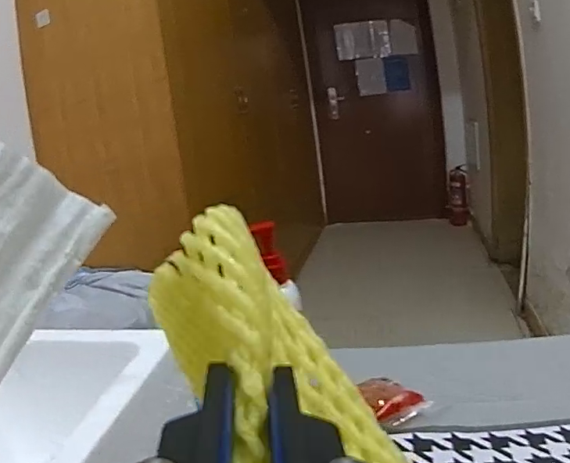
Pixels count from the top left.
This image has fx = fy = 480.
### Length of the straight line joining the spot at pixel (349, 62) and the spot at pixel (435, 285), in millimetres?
~2008 mm

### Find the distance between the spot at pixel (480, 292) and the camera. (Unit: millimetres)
~2399 mm

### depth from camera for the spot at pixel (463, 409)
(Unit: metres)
~0.427 m

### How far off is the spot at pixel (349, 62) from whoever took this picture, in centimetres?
~367.2 cm

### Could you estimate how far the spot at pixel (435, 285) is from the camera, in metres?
~2.566 m

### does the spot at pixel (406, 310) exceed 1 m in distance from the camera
yes

